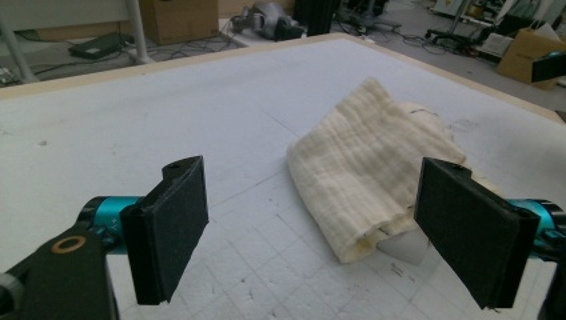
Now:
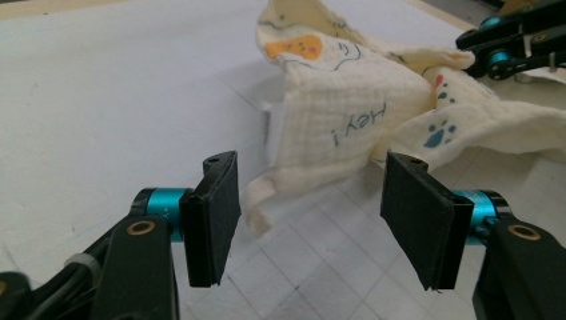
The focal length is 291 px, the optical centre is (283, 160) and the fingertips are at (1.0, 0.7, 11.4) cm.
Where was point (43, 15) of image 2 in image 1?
[141, 75]
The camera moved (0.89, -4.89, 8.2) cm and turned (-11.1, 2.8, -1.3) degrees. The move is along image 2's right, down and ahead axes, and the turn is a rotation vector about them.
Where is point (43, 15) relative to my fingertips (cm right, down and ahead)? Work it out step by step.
Same point in image 1: (141, 75)
Lens distortion: small
Corrected for the turn = (141, 75) rotated by (11.1, -2.8, 1.3) degrees = (113, 2)
Parallax in x = 113 − 43 = 70 px
Pixels from centre = 113 − 283 = -170 px
Depth = (focal length × move right − pixels from centre × move ahead) ÷ parallax = (291 × 0.89 − (-170) × 8.2) ÷ 70 = (258.99 − (-1394)) ÷ 70 = 1652.99 ÷ 70 = 23.6 cm
Right of the camera ≈ -19.7 cm
Down from the camera ≈ -11.9 cm
From the fingertips = (right, down, depth) − fingertips = (-19.7, -11.9, 23.6) − (1.0, 0.7, 11.4) = (-20.7, -12.6, 12.2) cm
If I closed now, would that point be between the fingertips? no
